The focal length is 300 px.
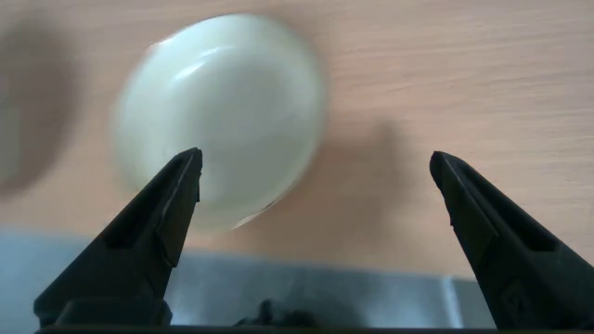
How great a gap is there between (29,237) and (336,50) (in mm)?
244

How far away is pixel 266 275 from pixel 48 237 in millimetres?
155

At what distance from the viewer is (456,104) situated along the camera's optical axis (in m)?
0.172

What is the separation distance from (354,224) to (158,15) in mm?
240

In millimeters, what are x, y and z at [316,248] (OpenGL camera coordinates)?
(11, -43, -162)

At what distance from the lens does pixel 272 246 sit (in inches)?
6.60

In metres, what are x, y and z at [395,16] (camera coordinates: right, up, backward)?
(0.067, 0.101, -0.203)

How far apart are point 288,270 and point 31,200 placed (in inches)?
7.75

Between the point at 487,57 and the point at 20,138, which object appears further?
the point at 20,138

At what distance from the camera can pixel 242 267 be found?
167 millimetres

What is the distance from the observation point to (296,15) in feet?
0.732

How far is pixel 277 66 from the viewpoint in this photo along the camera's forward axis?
21.0 centimetres

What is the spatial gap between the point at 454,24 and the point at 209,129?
17.1cm

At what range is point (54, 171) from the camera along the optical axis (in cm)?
22.4

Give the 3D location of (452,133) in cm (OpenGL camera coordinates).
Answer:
(8.6, 1.8, -16.6)

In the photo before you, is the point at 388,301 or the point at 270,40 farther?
the point at 270,40

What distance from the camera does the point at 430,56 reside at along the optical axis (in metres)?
0.186

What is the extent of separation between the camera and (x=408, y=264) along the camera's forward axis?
0.149 metres

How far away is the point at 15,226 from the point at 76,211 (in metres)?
0.050

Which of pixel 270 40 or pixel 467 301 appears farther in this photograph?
pixel 270 40

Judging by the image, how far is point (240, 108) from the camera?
20.5 centimetres
